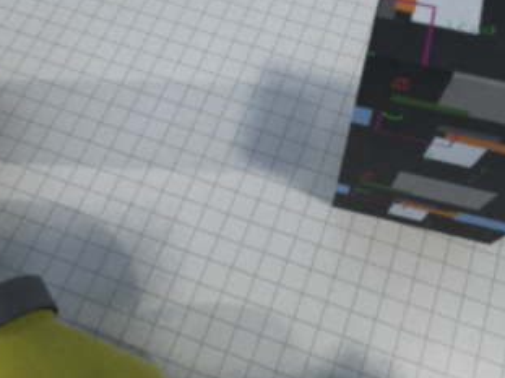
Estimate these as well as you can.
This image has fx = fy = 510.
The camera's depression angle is 72°.
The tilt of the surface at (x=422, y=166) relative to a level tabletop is 90°.
